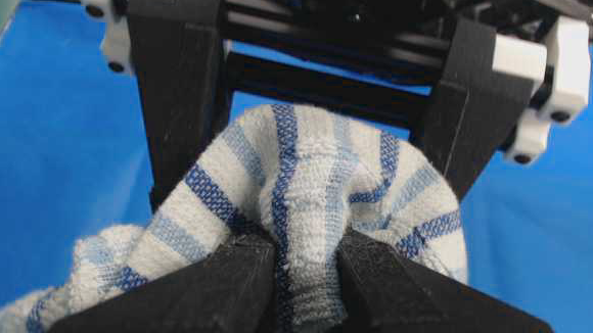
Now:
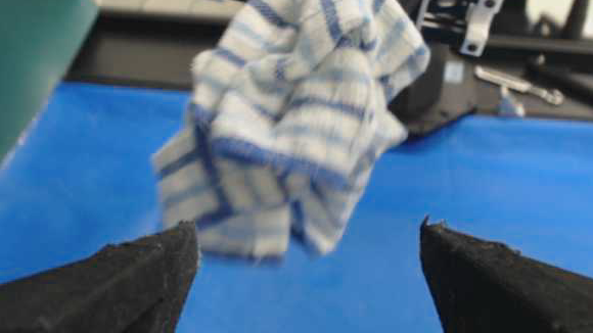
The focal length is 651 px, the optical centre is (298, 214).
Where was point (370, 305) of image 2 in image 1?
hidden
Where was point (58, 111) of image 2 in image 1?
[23, 35]
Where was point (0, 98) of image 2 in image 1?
out of view
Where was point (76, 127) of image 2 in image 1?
[43, 54]
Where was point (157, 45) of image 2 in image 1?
out of view
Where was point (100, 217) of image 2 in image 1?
[73, 166]
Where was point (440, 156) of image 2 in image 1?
hidden
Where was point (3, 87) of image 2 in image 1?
out of view
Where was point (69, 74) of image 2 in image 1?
out of view
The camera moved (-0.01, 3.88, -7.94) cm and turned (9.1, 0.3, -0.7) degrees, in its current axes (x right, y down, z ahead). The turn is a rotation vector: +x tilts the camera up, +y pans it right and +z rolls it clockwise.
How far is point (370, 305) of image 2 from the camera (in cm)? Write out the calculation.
In image 1: hidden, so can't triangulate
Estimated depth ~ 52.6 cm
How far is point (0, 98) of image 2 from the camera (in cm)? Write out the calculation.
In image 1: out of view, so can't triangulate
Estimated depth ~ 64.7 cm
